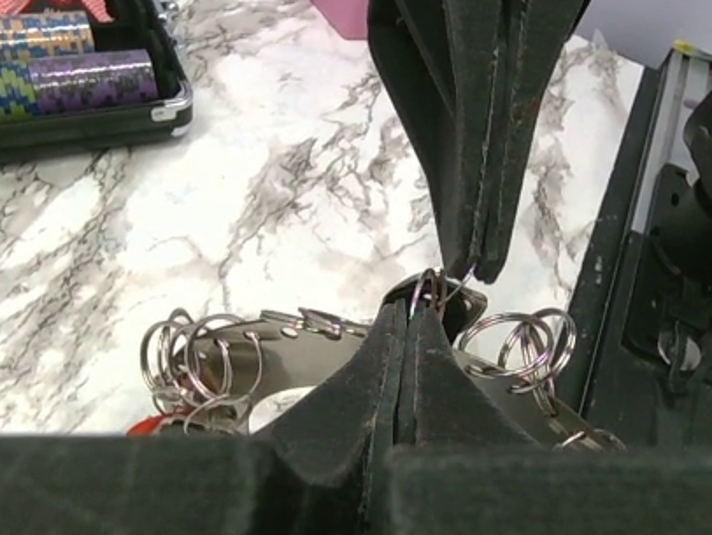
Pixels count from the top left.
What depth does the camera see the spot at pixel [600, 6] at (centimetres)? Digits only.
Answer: 66.9
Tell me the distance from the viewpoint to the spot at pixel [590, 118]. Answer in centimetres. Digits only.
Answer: 56.6
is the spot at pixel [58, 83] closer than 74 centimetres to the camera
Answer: Yes
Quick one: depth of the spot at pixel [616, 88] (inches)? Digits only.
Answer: 23.7
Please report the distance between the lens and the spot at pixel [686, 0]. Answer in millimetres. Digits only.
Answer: 629
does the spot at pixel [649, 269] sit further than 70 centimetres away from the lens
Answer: No
